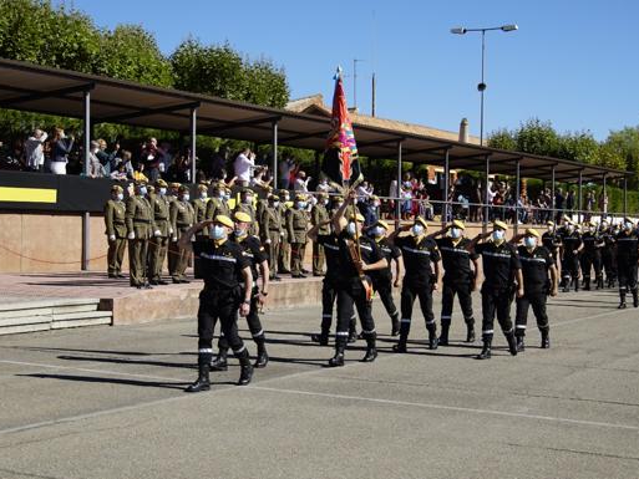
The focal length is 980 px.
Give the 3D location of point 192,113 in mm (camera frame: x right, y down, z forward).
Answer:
(-3374, -3341, 26143)

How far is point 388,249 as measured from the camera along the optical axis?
17.2 meters

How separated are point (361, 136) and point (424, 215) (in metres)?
3.89

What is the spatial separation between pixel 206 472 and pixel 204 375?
3.72m

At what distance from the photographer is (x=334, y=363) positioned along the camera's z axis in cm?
1339

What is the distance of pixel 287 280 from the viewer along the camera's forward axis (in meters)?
23.3

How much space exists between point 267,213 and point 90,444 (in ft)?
48.2

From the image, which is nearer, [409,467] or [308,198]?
[409,467]

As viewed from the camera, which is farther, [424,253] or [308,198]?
[308,198]

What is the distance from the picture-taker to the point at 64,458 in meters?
7.79

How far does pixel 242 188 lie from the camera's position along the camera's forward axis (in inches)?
991

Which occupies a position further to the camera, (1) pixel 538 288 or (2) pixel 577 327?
(2) pixel 577 327

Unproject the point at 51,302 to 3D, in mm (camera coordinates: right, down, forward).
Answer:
(-4490, 1065, 16528)

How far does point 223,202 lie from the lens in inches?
832

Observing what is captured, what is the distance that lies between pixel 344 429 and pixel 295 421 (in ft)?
1.95

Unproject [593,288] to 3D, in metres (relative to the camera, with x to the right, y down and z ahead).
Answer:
(9.43, 1.67, 33.76)

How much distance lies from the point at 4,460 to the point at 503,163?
123 feet

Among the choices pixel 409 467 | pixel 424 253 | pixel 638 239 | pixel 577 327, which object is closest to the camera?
pixel 409 467

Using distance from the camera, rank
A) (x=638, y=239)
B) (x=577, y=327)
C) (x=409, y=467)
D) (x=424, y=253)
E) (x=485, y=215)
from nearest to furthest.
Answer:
(x=409, y=467)
(x=424, y=253)
(x=577, y=327)
(x=638, y=239)
(x=485, y=215)

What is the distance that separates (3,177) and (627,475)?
17.3 metres

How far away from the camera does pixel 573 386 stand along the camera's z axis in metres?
12.1

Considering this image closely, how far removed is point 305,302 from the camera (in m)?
23.2

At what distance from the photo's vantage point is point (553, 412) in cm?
1026
